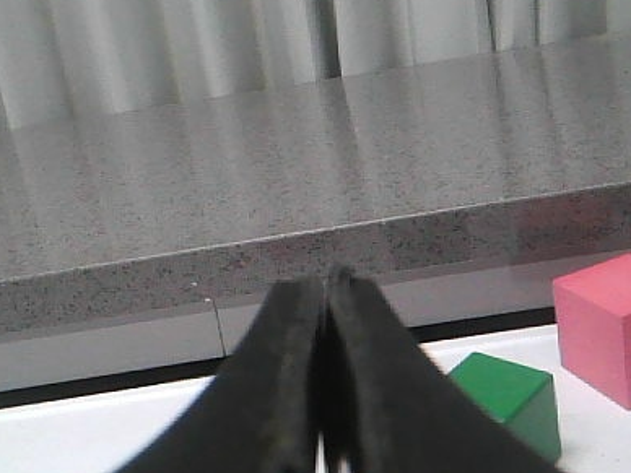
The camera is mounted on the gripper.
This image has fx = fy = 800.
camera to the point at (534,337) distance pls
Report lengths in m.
The camera is 0.546 m from the point at (534,337).
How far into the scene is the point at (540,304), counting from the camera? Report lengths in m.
Its depth is about 0.558 m.
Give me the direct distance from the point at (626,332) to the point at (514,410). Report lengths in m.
Best guess: 0.089 m.
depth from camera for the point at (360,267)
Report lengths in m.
The camera is 0.546 m from the point at (360,267).
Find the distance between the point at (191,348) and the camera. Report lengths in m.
0.574 m from the camera.
